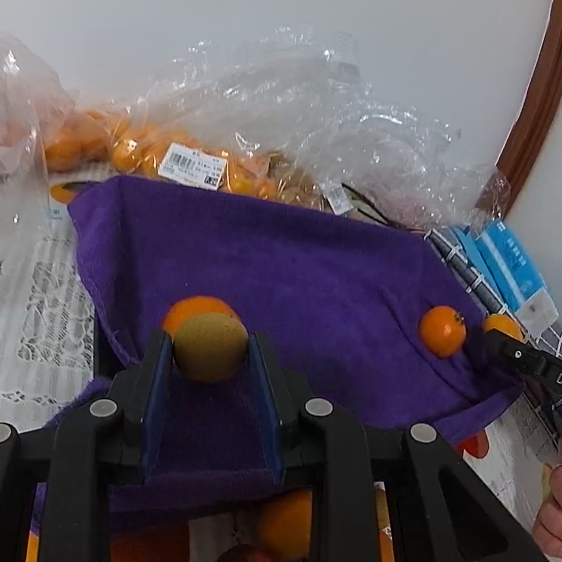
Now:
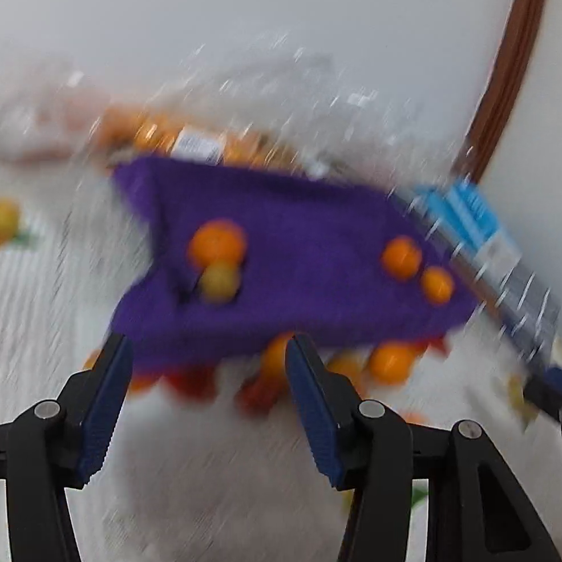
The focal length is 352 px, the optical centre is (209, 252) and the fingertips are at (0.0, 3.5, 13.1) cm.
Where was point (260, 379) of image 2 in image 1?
[254, 553]
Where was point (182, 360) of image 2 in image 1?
[135, 535]
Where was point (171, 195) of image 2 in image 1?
[146, 236]
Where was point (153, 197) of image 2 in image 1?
[112, 245]
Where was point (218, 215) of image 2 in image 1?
[211, 266]
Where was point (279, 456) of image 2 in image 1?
out of view
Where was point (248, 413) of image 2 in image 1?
out of view
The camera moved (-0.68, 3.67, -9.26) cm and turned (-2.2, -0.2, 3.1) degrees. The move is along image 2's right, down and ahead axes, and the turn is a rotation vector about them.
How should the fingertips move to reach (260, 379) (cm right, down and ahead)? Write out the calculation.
Same point in image 1: (254, 553)
Lens distortion: too large to triangulate
Depth by eye ≈ 19.3 cm
Right of the camera ≈ 2.9 cm
Down from the camera ≈ 7.4 cm
From the fingertips = (right, down, depth) − fingertips = (2.9, 7.4, 19.3) − (0.0, 3.5, 13.1) = (2.9, 3.9, 6.2) cm
Would closing now pinch that exact spot? no
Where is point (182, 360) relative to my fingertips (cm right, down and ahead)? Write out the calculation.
Same point in image 1: (135, 535)
Lens distortion: too large to triangulate
Depth by eye ≈ 19.9 cm
Right of the camera ≈ -1.6 cm
Down from the camera ≈ 6.4 cm
From the fingertips = (right, down, depth) − fingertips = (-1.6, 6.4, 19.9) − (0.0, 3.5, 13.1) = (-1.6, 2.9, 6.8) cm
Would closing now pinch that exact spot? no
